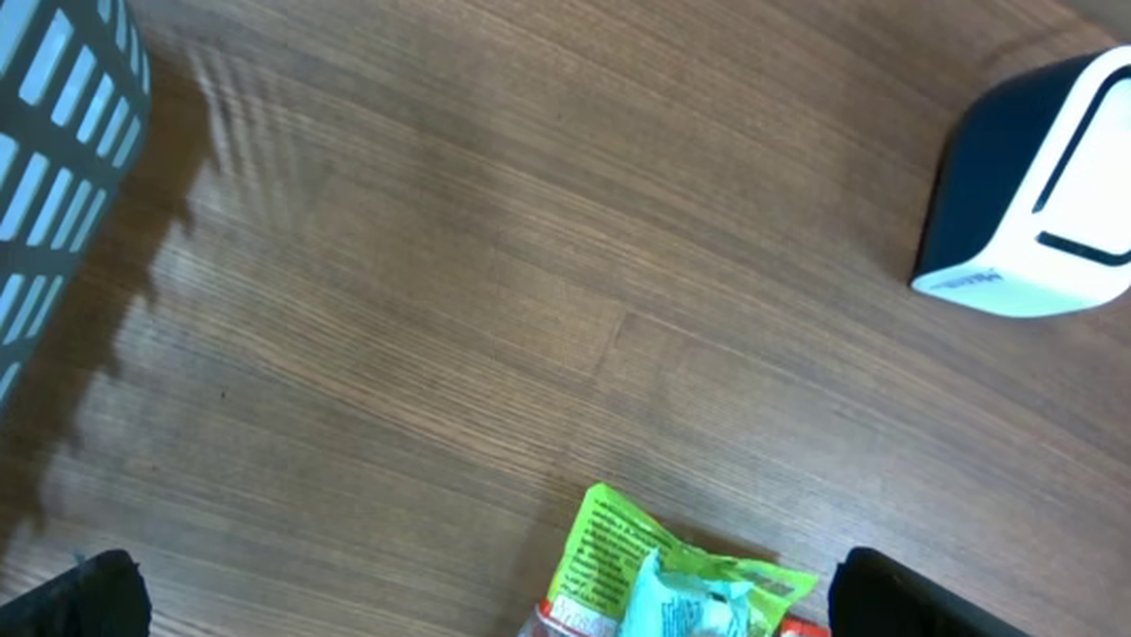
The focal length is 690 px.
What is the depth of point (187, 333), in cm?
31.7
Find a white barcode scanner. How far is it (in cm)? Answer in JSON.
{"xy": [1047, 216], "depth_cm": 32.7}
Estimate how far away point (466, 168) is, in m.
0.341
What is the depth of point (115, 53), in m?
0.231
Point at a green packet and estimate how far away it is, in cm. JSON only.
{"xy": [614, 532], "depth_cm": 33.7}
